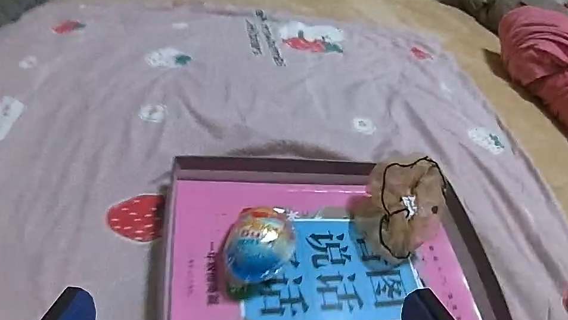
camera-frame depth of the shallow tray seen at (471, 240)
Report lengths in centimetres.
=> Looks like 33.8 centimetres.
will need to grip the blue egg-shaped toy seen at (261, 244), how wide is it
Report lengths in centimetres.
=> The blue egg-shaped toy seen at (261, 244): about 5.9 centimetres.
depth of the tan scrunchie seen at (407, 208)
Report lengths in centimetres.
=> I'd estimate 33.4 centimetres.
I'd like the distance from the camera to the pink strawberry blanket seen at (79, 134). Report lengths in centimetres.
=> Looks like 39.5 centimetres.
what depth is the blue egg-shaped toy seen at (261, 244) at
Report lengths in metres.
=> It's 0.278 metres away.
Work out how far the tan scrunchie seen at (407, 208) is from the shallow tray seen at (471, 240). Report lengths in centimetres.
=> Best guess: 9.0 centimetres.
